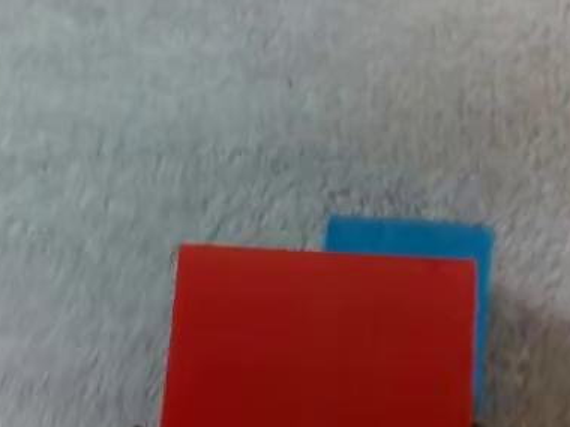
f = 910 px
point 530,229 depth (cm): 25.4
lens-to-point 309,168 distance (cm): 27.2
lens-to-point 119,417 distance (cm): 25.3
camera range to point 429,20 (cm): 28.3
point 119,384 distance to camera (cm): 25.7
